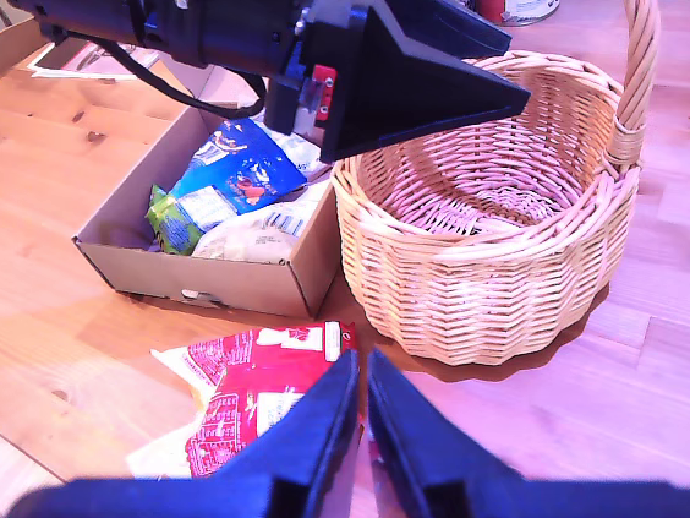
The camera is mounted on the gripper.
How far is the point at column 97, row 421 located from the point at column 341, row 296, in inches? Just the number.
7.9
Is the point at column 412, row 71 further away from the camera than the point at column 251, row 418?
no
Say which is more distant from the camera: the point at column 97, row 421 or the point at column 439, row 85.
point at column 97, row 421
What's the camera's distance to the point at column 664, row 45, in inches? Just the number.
23.2
